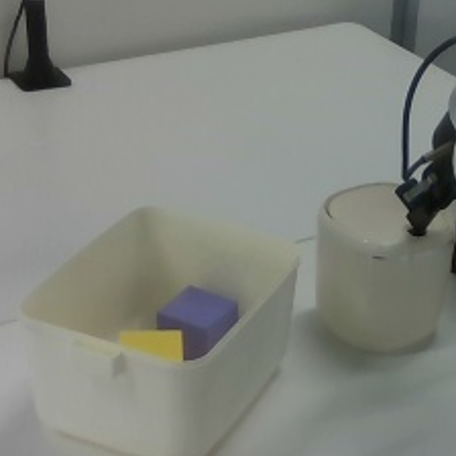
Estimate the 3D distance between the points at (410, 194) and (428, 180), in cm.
2.1
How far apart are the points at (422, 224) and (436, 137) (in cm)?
13.4
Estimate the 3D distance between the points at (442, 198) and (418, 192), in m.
0.039
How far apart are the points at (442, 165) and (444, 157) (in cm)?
1.0
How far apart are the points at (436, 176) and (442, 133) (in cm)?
4.4
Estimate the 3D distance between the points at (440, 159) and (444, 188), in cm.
4.3
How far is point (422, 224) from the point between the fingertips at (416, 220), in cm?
1.8
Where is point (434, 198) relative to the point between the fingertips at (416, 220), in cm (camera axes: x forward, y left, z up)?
-6.5, -1.6, 1.6
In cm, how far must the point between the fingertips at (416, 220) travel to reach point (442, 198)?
8.1
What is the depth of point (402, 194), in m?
1.156
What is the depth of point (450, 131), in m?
1.104
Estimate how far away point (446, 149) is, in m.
1.118
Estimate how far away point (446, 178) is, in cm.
114.4
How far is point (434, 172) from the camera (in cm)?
114.3
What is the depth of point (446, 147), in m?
1.117
